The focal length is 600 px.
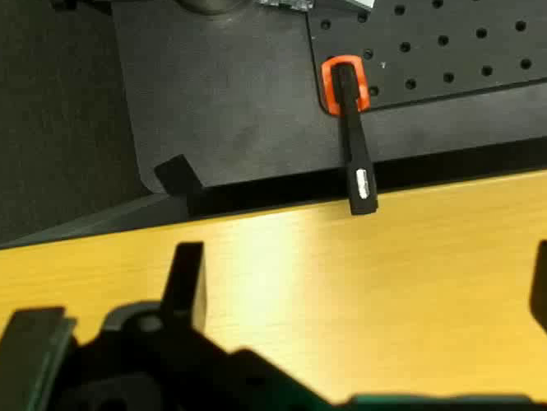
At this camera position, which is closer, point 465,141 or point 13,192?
point 465,141

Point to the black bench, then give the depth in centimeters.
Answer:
[483, 100], 42.4 centimeters

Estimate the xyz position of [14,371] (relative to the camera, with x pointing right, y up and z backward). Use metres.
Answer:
(-0.042, -0.027, -0.097)

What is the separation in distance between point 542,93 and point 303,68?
16.6 centimetres

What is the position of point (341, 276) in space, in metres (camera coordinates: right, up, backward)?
(0.051, -0.053, -0.450)

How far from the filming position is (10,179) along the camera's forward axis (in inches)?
47.96

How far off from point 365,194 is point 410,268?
0.08 m

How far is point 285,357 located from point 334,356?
0.04 meters

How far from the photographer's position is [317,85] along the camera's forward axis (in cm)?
43.5

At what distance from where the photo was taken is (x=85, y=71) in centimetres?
118.4

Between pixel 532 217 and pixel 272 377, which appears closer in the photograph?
pixel 272 377

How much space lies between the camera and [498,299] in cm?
43.7

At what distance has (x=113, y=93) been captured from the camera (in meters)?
1.19

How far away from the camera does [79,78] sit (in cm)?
118.7

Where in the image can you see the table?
(463, 233)

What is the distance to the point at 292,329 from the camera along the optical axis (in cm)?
45.8

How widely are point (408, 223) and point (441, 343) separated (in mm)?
91

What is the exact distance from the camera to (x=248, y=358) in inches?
3.83

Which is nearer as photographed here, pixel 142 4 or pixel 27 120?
pixel 142 4
